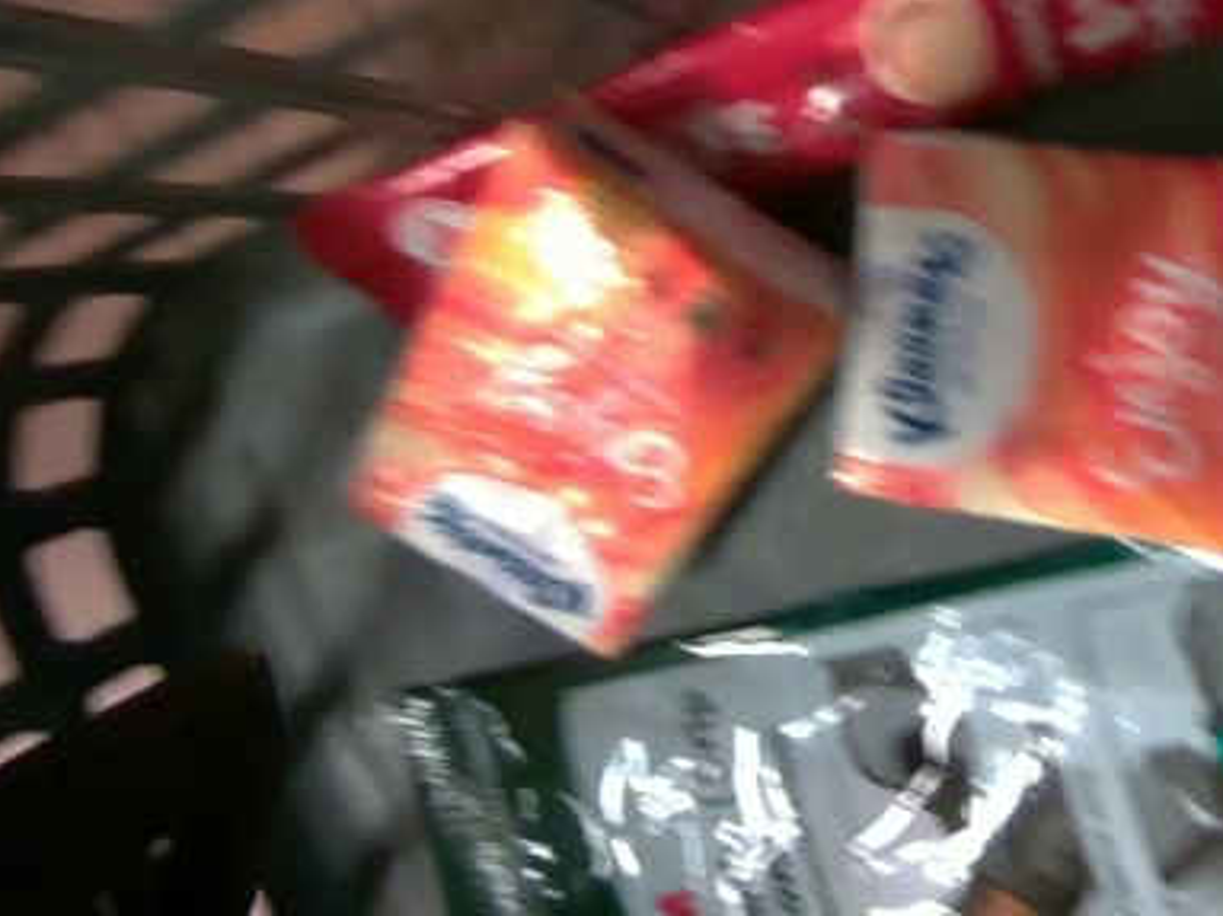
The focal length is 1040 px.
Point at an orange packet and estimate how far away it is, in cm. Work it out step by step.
Location: (1071, 375)
Edges: (1111, 535), (1152, 158)
Size in pixels = sqrt((1152 - 1111)^2 + (535 - 158)^2) = 379 px
True size ≈ 5.1 cm
Distance = focal length * true size / size in pixels = 1040 * 5.1 / 379 = 14.0 cm
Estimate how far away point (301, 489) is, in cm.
20.7
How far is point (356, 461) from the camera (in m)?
0.203
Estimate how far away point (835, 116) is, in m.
0.155
